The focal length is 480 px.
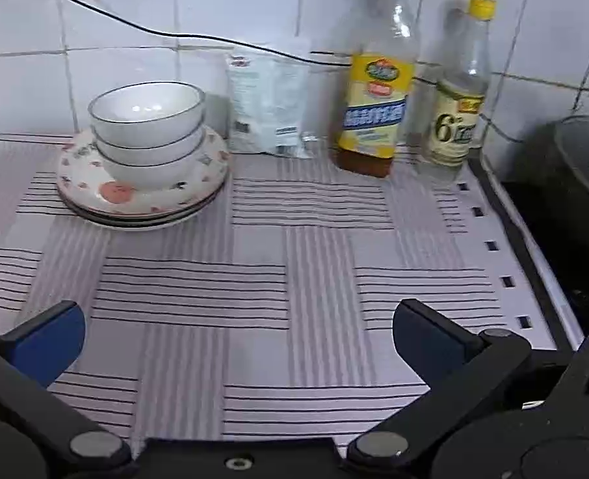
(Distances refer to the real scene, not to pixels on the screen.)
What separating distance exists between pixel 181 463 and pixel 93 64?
0.61 meters

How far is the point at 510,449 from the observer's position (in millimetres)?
57

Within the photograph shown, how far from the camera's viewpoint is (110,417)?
37.2 cm

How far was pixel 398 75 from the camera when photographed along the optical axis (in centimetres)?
56.1

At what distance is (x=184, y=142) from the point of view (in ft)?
1.62

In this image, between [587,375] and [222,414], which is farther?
[222,414]

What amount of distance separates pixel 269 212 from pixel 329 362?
197 millimetres

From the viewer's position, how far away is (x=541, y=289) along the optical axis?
0.54 metres

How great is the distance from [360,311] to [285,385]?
11.3 cm

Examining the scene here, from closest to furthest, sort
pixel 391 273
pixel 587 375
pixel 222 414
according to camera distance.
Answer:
1. pixel 587 375
2. pixel 222 414
3. pixel 391 273

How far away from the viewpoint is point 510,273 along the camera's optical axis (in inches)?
21.59

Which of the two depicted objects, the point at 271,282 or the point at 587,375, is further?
the point at 271,282

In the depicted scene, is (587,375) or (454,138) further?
(454,138)

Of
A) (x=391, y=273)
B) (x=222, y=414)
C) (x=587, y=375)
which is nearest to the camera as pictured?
(x=587, y=375)

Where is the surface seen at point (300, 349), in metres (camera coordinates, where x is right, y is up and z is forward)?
(0.006, -0.102, 0.447)

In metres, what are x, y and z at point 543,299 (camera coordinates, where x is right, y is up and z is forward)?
(0.297, -0.076, 0.526)

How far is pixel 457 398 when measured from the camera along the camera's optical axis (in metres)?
0.07

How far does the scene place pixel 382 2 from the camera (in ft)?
1.74

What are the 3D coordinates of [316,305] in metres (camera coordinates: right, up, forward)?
(0.022, -0.065, 0.483)

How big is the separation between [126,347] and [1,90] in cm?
41.2

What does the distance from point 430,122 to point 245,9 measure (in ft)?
0.92

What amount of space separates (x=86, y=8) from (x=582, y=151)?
0.70 metres

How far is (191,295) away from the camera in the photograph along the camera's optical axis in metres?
0.47
